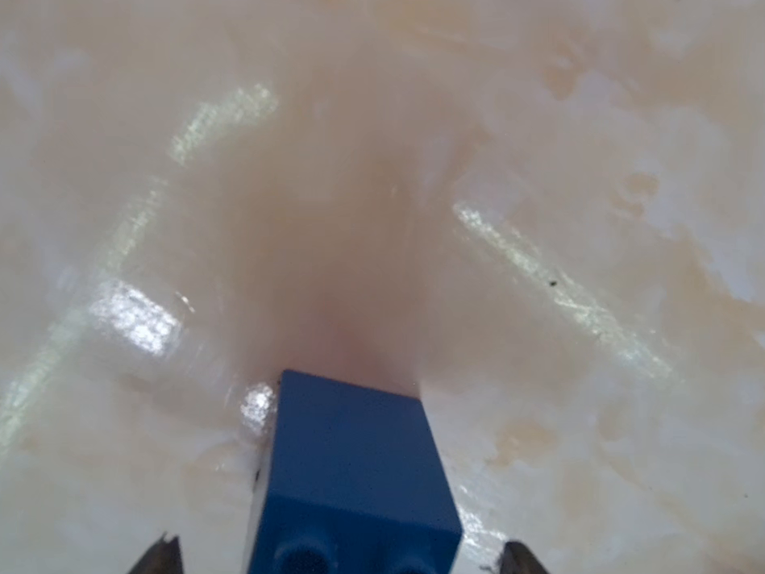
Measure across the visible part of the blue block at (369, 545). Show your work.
Physical size ≈ 3.0 cm
Edge pixels: (254, 519), (451, 564)
Size in the image = √((451 − 254)² + (564 − 519)²) = 202 px
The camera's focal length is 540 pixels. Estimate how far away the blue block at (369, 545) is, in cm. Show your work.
Distance from the camera = focal length × physical size ÷ size in the image = 540 × 3.0 ÷ 202 = 8.0 cm
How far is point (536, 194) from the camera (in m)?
0.108
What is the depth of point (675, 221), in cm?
11.1
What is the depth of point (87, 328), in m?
0.113
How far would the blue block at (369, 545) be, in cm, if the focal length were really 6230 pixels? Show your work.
Distance from the camera = focal length × physical size ÷ size in the image = 6230 × 3.0 ÷ 202 = 92.5 cm
